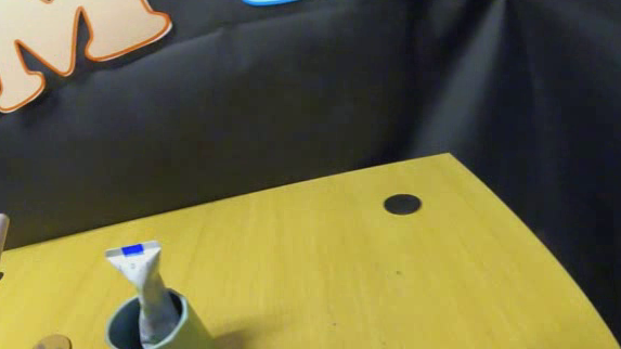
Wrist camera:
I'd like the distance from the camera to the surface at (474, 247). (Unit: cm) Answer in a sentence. The surface at (474, 247) lies at roughly 36.6 centimeters from the camera.
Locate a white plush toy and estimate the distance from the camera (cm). I don't see any white plush toy in this image.
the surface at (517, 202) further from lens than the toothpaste Yep.
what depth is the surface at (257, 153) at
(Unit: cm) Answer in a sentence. The distance from the camera to the surface at (257, 153) is 60.4 centimeters.
